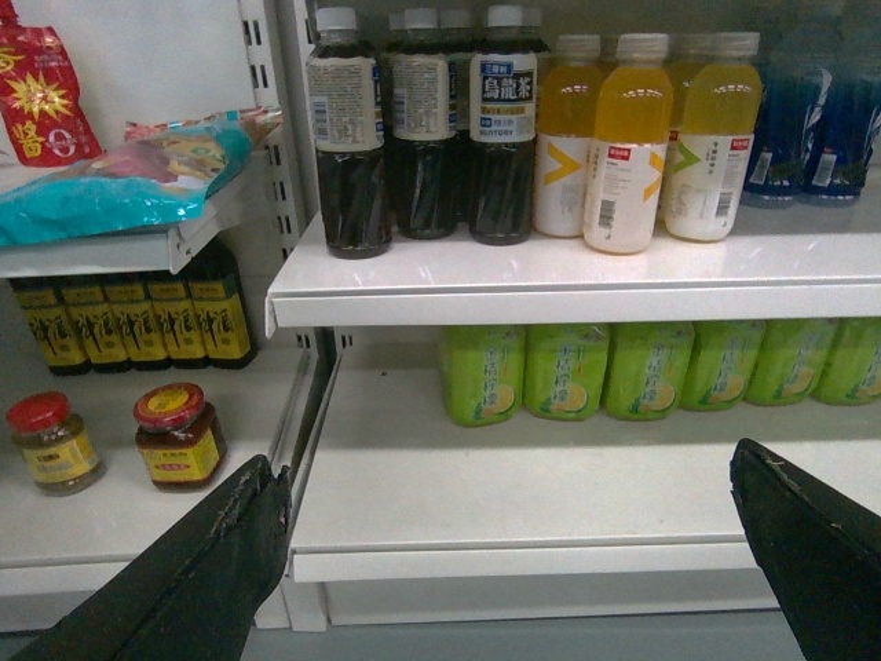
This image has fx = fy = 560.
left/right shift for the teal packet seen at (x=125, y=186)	Left by 25.6 centimeters
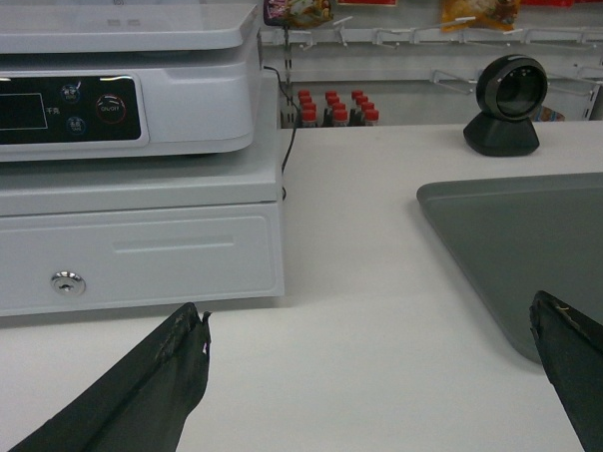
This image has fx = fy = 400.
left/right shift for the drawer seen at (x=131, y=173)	Left by 13.8 centimeters
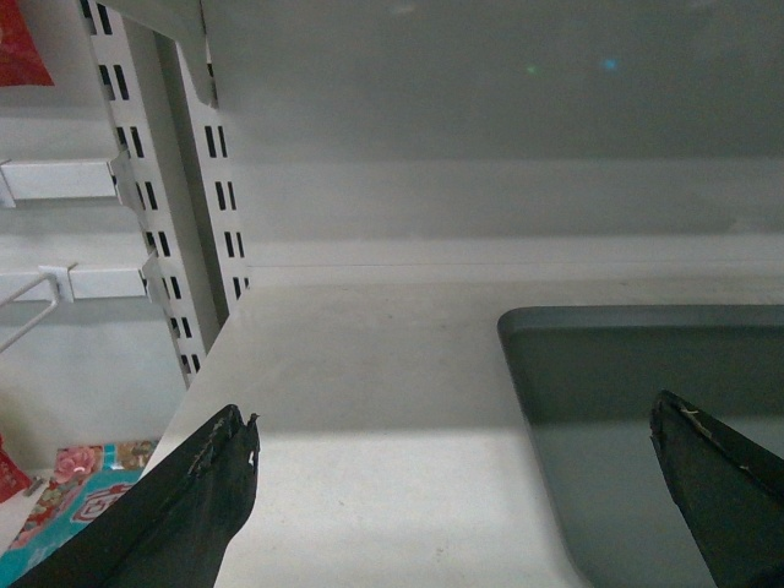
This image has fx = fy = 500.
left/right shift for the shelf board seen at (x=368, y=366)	Left by 3.2 centimeters
